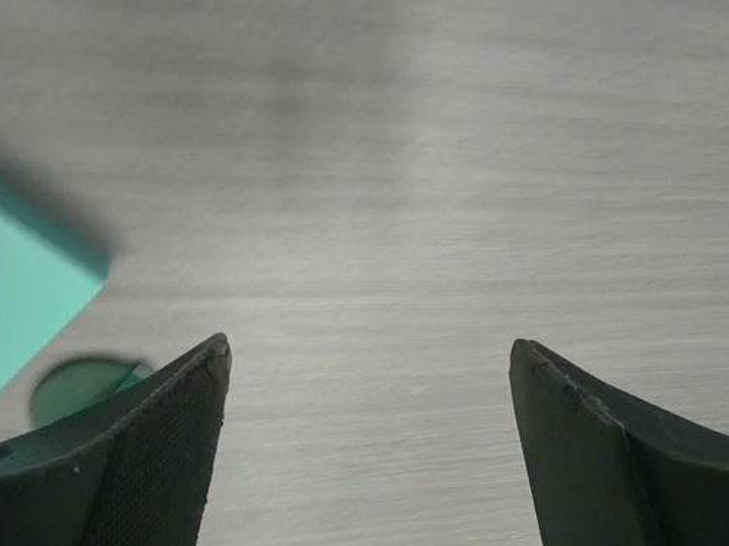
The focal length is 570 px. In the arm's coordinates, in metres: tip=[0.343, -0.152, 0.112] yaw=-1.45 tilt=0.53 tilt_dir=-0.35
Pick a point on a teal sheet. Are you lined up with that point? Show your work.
Teal sheet: at (7, 275)
Going straight down, the gripper lands at: (318, 235)
Gap right in the image ≈ -0.109 m
Gap up in the image ≈ 0.001 m
Image right, in the arm's axes = (cos(yaw), sin(yaw)) = (cos(-1.45), sin(-1.45)) = (0.121, -0.993)
Image up, in the arm's axes = (-sin(yaw), cos(yaw)) = (0.993, 0.121)
Move = gap right × image right + gap up × image up = -0.109 × (0.121, -0.993) + 0.001 × (0.993, 0.121) = (-0.012, 0.108) m
Target = tip + move = (0.343, -0.152) + (-0.012, 0.108) = (0.331, -0.044) m
Distance to move = √((-0.012)² + 0.108²) = 0.109 m
Lined up (within 0.02 m)? 0.109 ≥ 0.02, so no
